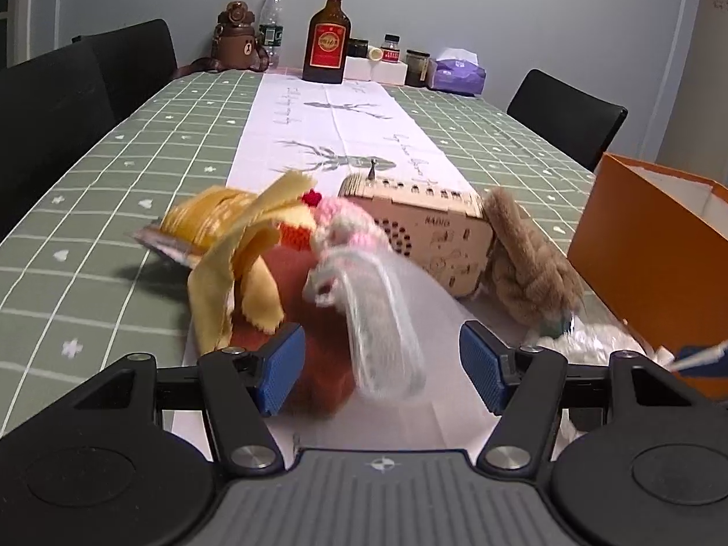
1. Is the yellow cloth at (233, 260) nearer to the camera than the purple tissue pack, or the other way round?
the yellow cloth
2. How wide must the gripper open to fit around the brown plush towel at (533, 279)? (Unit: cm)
5.3 cm
